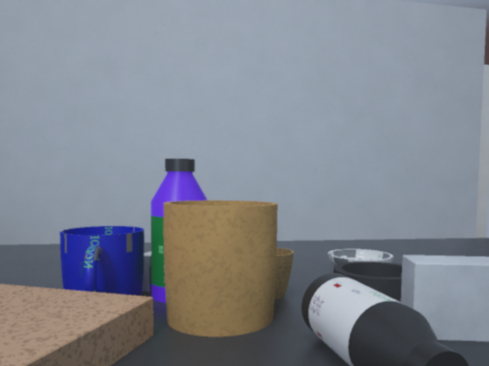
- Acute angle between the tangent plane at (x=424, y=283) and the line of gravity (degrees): 0
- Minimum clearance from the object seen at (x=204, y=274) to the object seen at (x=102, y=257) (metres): 0.04
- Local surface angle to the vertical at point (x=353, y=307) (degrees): 49
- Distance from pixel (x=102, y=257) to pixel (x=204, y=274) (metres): 0.11
